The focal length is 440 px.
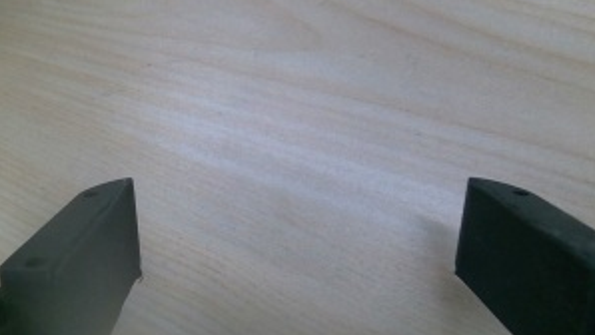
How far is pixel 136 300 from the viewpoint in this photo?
0.125 m

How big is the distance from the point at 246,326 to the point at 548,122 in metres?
0.102

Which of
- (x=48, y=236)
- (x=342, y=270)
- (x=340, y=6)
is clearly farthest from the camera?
(x=340, y=6)

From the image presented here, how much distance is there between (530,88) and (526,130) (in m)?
0.013

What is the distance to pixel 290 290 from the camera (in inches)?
4.78

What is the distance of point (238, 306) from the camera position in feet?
0.399

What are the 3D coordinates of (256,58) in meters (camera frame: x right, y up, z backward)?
(-0.014, 0.036, -0.143)

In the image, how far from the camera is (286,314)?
120mm

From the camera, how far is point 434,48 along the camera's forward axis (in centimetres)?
13.8

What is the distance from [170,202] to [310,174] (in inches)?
1.73

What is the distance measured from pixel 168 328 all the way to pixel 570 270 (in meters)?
0.099

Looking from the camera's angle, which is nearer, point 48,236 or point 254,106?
point 48,236

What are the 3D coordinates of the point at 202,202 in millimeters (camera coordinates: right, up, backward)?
(-29, -11, -131)

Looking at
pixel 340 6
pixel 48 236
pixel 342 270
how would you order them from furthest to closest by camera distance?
pixel 340 6
pixel 342 270
pixel 48 236

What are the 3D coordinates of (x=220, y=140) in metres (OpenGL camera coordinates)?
(-0.025, 0.008, -0.136)

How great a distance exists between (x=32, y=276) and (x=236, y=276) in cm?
7.0

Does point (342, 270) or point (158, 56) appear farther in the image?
point (158, 56)

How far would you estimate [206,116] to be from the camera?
0.139m

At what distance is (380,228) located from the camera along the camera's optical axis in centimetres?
12.4

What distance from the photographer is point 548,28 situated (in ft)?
0.446

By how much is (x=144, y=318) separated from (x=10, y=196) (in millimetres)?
64

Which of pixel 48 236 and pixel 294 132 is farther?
pixel 294 132

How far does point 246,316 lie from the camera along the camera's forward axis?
121 millimetres
